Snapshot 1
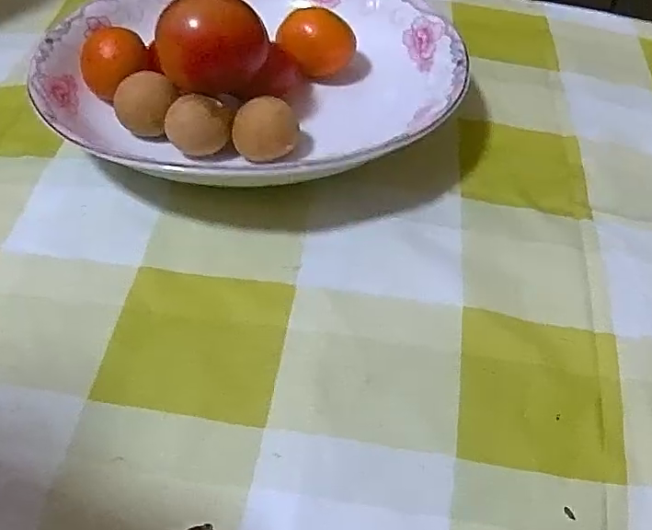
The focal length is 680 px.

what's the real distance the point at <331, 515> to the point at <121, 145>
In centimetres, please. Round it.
Roughly 16 cm.
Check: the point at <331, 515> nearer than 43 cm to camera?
yes
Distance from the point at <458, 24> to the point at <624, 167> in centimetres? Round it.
My estimate is 12 cm.
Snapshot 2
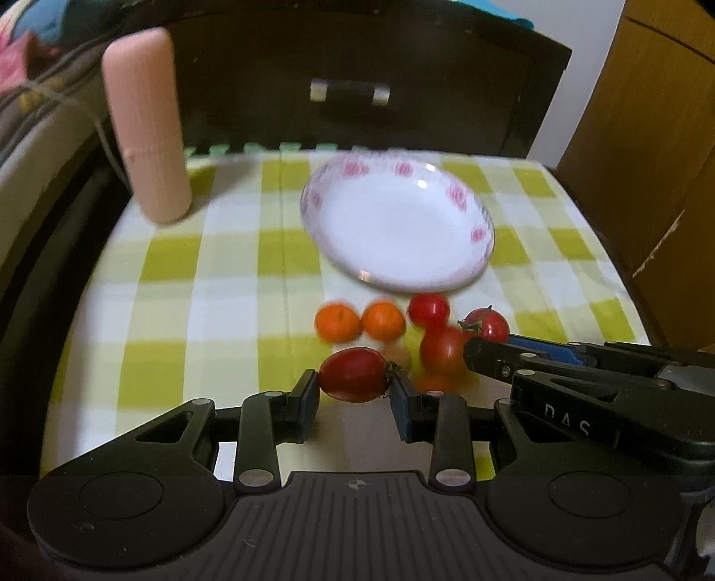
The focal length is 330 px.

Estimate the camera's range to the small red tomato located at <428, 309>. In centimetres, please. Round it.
Roughly 24 cm from the viewpoint.
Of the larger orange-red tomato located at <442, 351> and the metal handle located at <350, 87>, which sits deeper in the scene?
I think the metal handle.
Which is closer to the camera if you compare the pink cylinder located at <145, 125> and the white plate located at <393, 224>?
The pink cylinder sits closer.
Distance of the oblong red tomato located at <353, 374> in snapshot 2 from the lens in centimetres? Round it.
Approximately 14 cm.
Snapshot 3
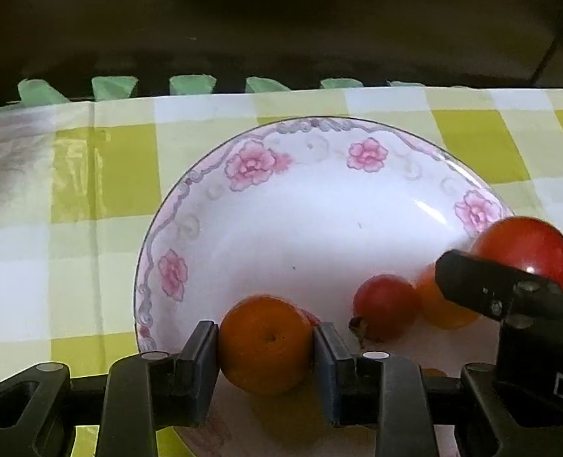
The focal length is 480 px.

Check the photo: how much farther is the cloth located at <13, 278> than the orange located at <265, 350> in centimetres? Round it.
by 5 cm
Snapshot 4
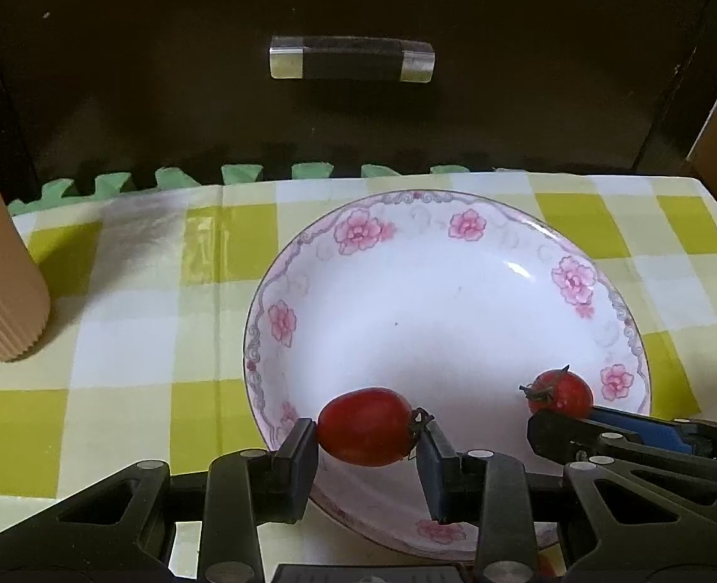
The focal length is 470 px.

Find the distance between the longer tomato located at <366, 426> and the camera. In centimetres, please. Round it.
Roughly 14 cm.
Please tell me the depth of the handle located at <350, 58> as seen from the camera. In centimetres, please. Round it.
23 cm from the camera.
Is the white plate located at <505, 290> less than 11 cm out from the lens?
no
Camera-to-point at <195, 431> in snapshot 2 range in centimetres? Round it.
7 cm, roughly.
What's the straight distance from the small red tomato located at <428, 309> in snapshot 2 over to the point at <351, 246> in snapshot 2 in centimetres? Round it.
Estimated: 9 cm.
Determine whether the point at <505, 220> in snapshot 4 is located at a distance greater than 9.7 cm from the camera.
yes
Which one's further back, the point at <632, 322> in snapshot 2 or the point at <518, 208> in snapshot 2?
I think the point at <518, 208> in snapshot 2.
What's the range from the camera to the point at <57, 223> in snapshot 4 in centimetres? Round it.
It's about 26 cm away.
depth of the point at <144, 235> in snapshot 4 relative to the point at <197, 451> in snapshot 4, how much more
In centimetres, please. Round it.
That's about 7 cm.
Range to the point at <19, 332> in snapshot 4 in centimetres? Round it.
That's 19 cm.
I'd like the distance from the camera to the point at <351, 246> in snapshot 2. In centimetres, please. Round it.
It's roughly 29 cm from the lens.
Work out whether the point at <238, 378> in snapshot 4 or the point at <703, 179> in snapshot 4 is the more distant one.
The point at <703, 179> in snapshot 4 is further away.
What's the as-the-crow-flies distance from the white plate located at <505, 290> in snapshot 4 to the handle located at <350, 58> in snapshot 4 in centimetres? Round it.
Roughly 15 cm in a straight line.
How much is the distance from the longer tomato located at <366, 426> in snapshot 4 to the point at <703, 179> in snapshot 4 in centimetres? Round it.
approx 92 cm
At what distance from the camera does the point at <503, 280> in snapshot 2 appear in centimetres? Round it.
Estimated at 30 cm.
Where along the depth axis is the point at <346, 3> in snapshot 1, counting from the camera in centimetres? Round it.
Approximately 33 cm.
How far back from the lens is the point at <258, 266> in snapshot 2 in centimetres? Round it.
About 28 cm from the camera.
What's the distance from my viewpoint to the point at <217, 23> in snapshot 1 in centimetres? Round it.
Roughly 24 cm.
